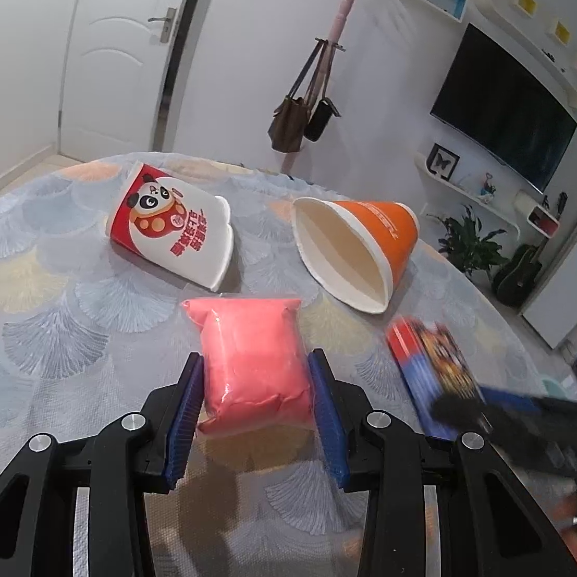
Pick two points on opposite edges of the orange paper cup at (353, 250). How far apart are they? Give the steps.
Real size: about 7.7 cm
Edge pixels: (351, 305), (356, 201)
Apparent size = sqrt((356 - 351)^2 + (305 - 201)^2) = 104 px
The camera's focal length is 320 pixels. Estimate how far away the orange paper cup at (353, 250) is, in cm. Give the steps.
Distance = focal length * real size / apparent size = 320 * 7.7 / 104 = 23.7 cm
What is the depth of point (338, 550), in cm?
10.5
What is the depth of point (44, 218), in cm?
18.7
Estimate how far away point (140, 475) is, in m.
0.062
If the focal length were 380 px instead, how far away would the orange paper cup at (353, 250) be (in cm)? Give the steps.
Distance = focal length * real size / apparent size = 380 * 7.7 / 104 = 28.1 cm
